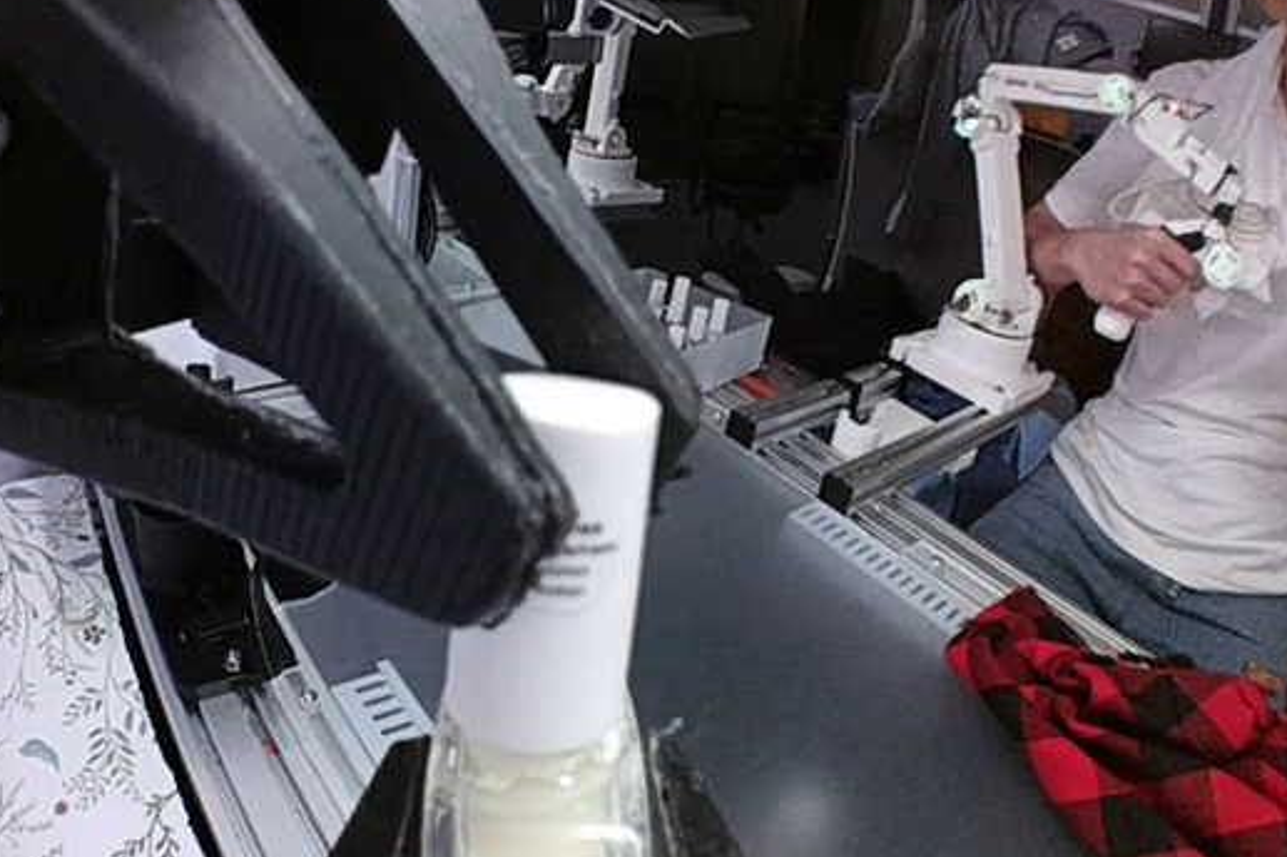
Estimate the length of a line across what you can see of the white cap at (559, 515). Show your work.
Physical size ≈ 3.2 cm
Edge pixels: (526, 751), (579, 379)
Apparent size = √((579 - 526)² + (751 - 379)²) = 376 px
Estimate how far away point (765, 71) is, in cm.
410.8
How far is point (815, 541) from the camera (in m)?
0.598
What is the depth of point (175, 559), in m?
0.447
